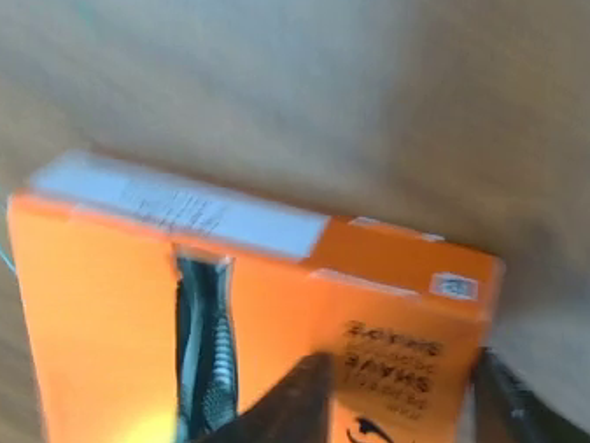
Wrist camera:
Prompt: In this image, is the spot at pixel (342, 83) over 2 inches away from the camera?
A: No B: Yes
Response: B

Prompt: How far is the spot at pixel (473, 289) away from the spot at pixel (342, 83)?
A: 3.3 inches B: 1.9 inches C: 1.1 inches
Response: B

Prompt: Estimate how far from the lens the spot at pixel (473, 289) is.
A: 5.2 inches B: 9.9 inches C: 2.7 inches
Response: A

